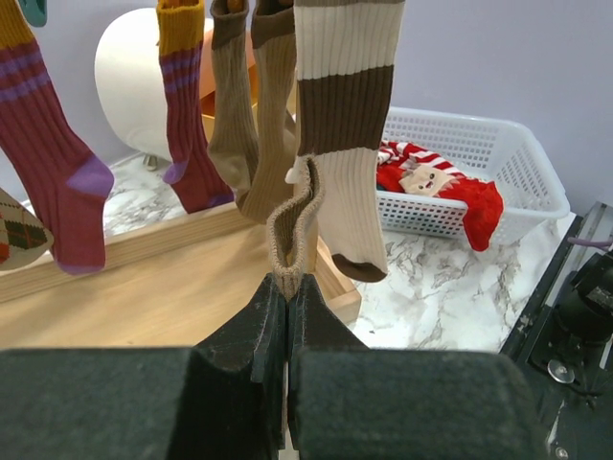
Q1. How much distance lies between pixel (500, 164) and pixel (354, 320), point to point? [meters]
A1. Roughly 0.451 m in a straight line.

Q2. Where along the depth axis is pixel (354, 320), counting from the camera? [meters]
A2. 0.498 m.

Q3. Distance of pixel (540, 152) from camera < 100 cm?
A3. yes

